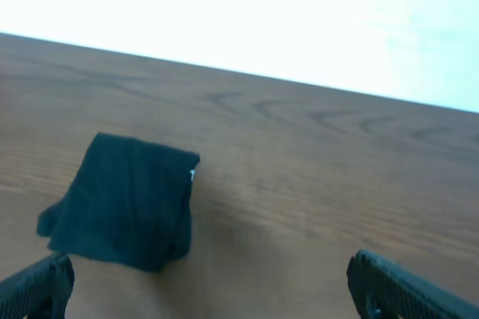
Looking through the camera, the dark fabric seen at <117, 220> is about 35.1cm away.
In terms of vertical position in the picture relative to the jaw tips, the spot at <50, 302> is further down.
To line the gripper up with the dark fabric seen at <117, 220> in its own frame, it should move 11.2cm left and 14.4cm down.
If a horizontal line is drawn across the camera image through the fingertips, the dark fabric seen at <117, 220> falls above it.
